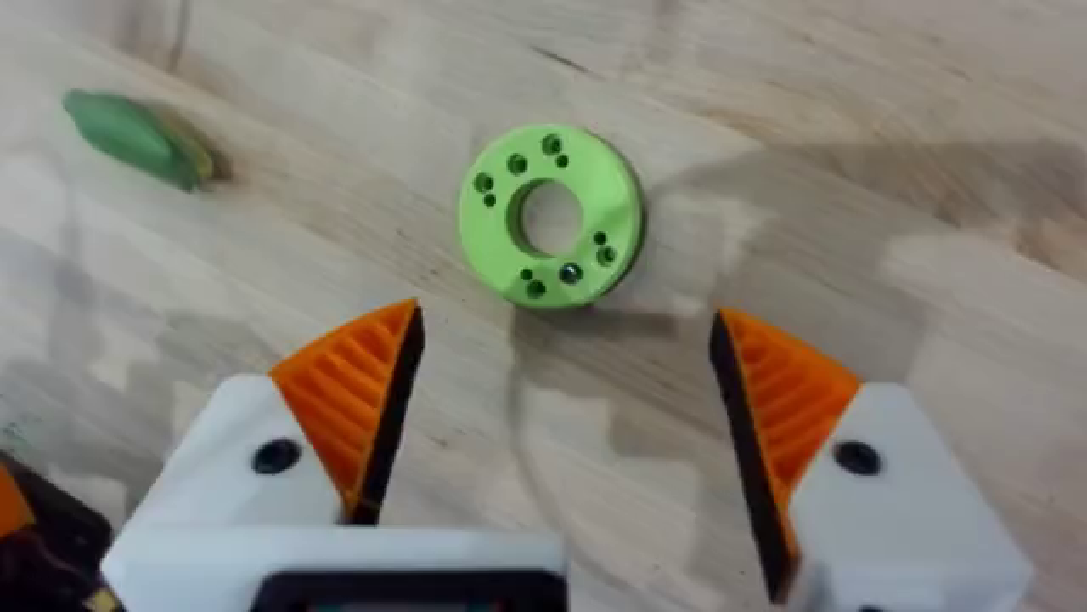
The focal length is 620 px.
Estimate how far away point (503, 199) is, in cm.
29.5
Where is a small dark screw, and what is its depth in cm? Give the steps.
Pixel: (277, 456)
Opposite edges: (253, 456), (299, 456)
Apparent span = 299 - 253 = 46 px
Physical span: about 1.0 cm
Depth = focal length * physical span / apparent span = 620 * 1.0 / 46 = 13.5 cm
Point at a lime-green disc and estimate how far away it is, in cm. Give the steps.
Pixel: (540, 153)
Opposite edges: (459, 217), (641, 217)
Apparent span = 641 - 459 = 182 px
Physical span: about 8.7 cm
Depth = focal length * physical span / apparent span = 620 * 8.7 / 182 = 29.6 cm
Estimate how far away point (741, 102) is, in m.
0.28
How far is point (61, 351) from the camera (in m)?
0.40
